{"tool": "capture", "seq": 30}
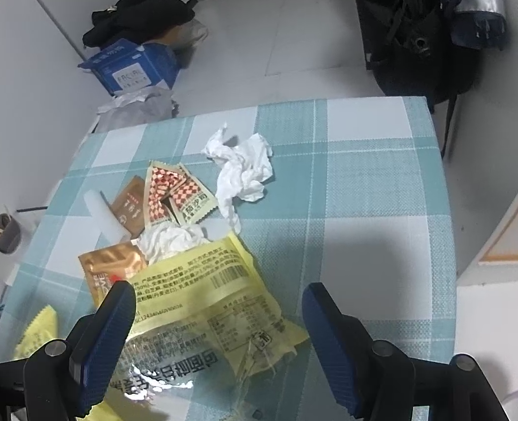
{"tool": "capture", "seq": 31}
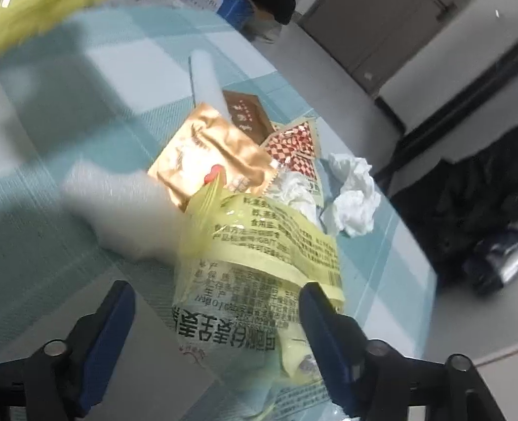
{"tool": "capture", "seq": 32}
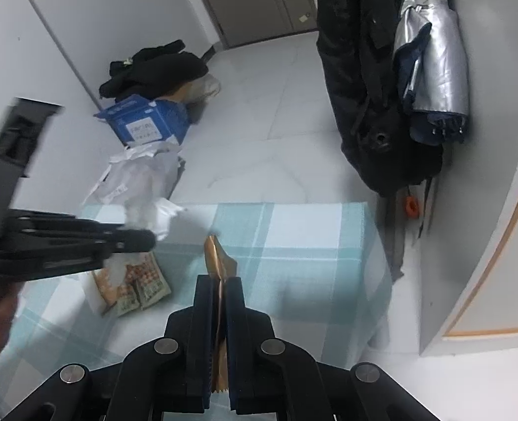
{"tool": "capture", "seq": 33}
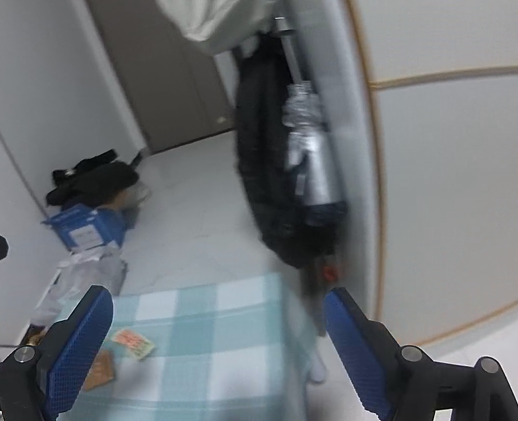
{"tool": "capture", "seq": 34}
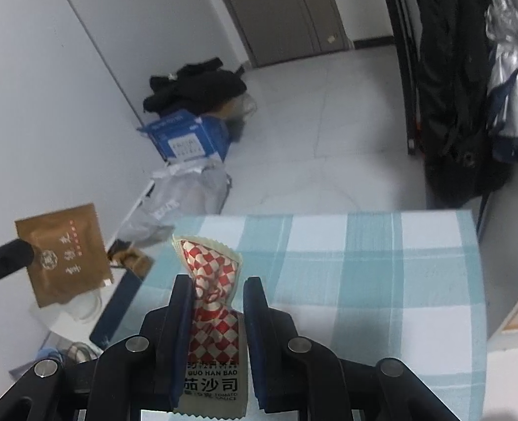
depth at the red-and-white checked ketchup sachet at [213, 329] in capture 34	4.3 inches
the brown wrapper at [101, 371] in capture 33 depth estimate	14.7 inches
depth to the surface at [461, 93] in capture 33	11.0 inches
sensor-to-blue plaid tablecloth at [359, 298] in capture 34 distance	11.9 inches
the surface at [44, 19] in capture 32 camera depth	34.9 inches
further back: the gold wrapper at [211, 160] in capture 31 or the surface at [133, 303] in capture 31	the gold wrapper at [211, 160] in capture 31
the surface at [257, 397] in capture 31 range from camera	5.3 inches
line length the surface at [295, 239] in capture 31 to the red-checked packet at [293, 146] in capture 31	4.0 inches
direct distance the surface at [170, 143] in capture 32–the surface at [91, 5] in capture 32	35.1 inches
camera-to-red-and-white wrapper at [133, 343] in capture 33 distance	15.8 inches
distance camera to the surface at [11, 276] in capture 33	37.6 inches
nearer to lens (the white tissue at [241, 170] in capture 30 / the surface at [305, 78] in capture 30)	the white tissue at [241, 170] in capture 30
